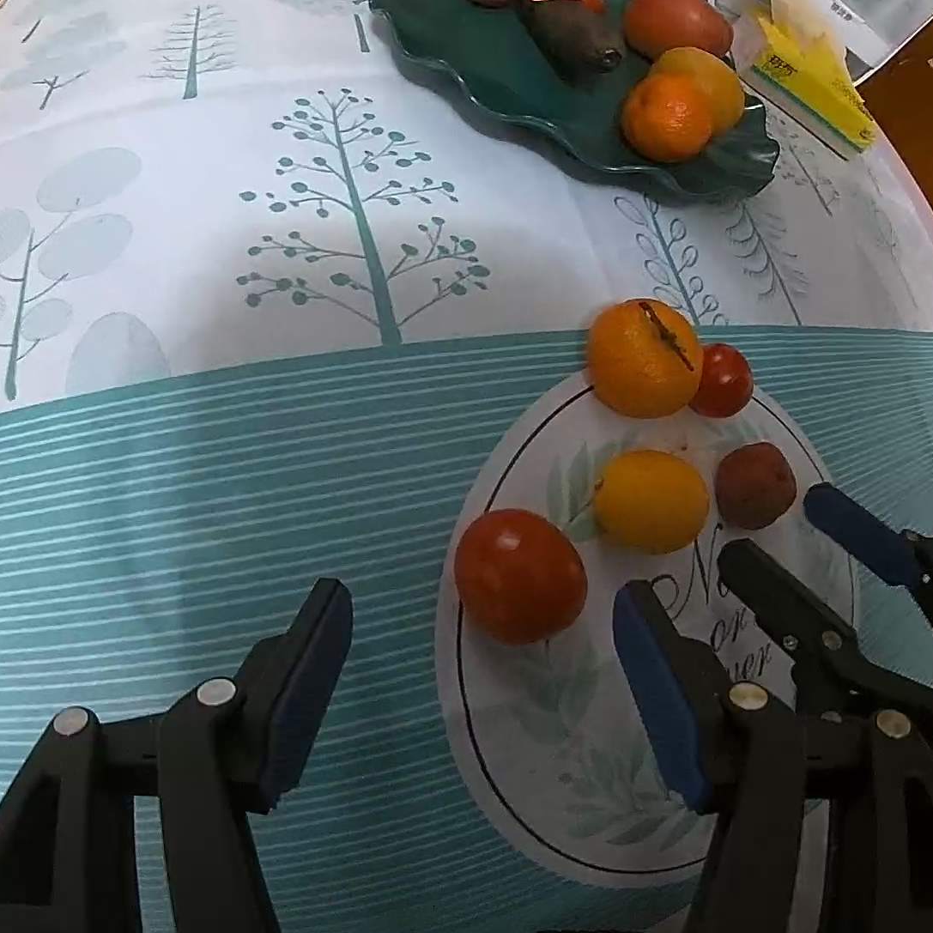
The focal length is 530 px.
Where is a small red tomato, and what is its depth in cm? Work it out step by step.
Location: (519, 574)
Endpoints: (487, 512), (549, 636)
Apparent size = √((549 - 487)² + (636 - 512)²) = 139 px
Actual size ≈ 3.6 cm
Distance from the camera = focal length · actual size / apparent size = 530 · 3.6 / 139 = 13.7 cm
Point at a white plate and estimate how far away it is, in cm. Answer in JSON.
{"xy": [543, 725], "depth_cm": 14.4}
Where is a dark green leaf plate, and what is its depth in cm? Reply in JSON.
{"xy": [490, 55], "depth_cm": 20.8}
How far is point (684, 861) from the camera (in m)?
0.144
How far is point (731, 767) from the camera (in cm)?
6.1
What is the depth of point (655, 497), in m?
0.144
